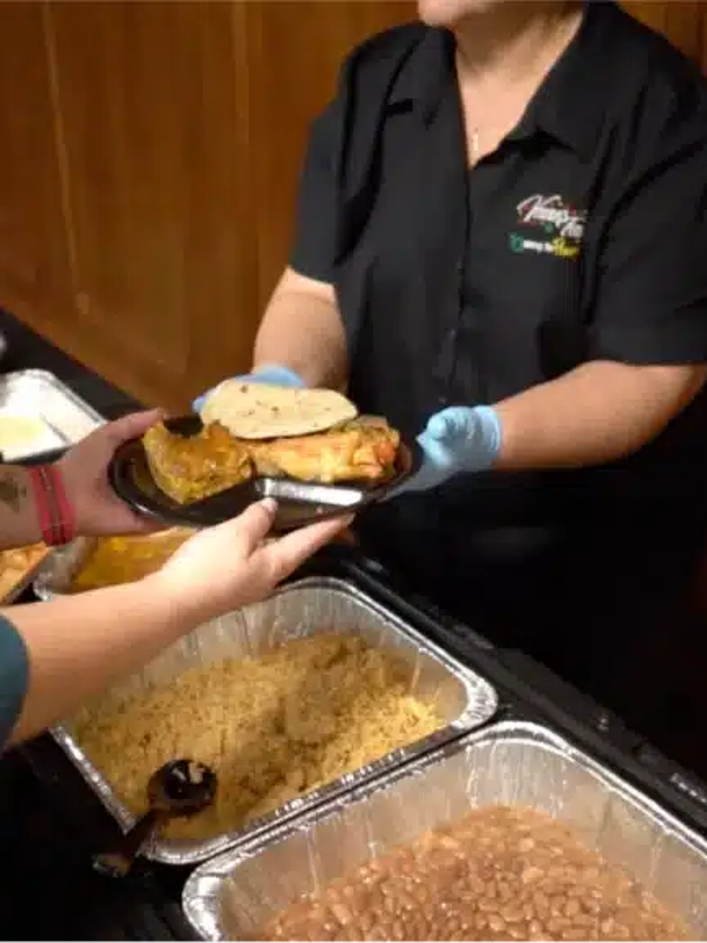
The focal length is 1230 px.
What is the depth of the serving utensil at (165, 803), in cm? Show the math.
Edge pixels: (93, 867), (212, 768)
Physical size ≈ 13.4 cm
Size in pixels = √((212 − 93)² + (867 − 768)²) = 155 px
Depth = focal length × physical size / size in pixels = 1230 × 13.4 / 155 = 106.3 cm
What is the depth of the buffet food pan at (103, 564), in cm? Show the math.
Edge pixels: (37, 574), (185, 541)
Physical size ≈ 17.4 cm
Size in pixels = √((185 − 37)² + (574 − 541)²) = 152 px
Depth = focal length × physical size / size in pixels = 1230 × 17.4 / 152 = 140.8 cm
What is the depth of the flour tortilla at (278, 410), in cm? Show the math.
Edge pixels: (202, 404), (353, 420)
Physical size ≈ 15.9 cm
Size in pixels = √((353 − 202)² + (420 − 404)²) = 152 px
Depth = focal length × physical size / size in pixels = 1230 × 15.9 / 152 = 128.7 cm
